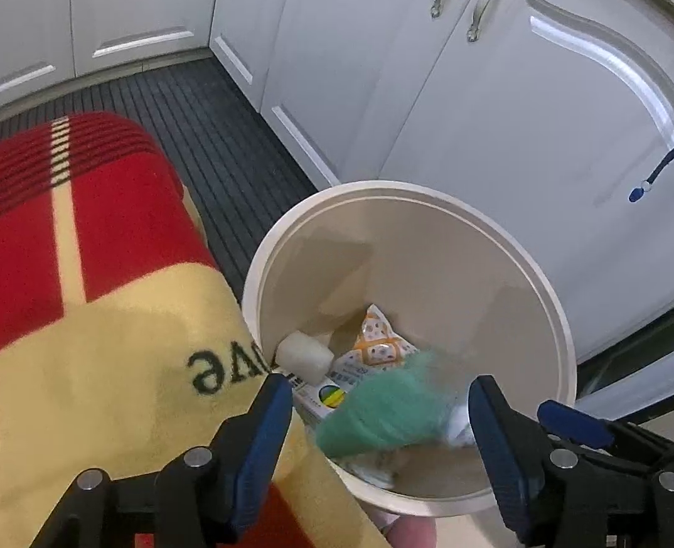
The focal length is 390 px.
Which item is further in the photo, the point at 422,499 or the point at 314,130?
the point at 314,130

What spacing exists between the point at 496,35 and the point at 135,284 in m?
0.469

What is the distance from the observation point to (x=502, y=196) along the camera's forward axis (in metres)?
0.473

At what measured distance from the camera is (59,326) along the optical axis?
0.129 m

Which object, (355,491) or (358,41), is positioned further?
(358,41)

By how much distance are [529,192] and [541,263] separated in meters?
0.096

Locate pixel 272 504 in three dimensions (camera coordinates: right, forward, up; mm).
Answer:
(-25, 119, -81)

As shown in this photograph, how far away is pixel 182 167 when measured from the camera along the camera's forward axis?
2.860 ft

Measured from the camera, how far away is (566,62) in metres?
0.327

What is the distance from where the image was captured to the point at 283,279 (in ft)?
1.012

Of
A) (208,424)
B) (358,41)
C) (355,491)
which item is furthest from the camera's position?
(358,41)

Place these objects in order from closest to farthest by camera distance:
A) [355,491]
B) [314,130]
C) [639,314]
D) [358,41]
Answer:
[355,491]
[639,314]
[358,41]
[314,130]

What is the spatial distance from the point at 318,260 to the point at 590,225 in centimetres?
31.5

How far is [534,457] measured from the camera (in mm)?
72

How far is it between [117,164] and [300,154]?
27.23 inches

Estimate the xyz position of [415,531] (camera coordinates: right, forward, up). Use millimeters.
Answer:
(114, 504, -406)

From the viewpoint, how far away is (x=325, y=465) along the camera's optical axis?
0.141 m

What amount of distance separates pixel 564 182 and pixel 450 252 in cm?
17.9

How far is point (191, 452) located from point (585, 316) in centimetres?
49.1

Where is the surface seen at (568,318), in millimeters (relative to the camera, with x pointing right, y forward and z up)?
(307, 446, -57)

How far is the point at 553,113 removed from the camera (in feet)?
1.203

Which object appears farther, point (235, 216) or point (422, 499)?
point (235, 216)

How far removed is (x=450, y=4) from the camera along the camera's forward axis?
1.347 feet
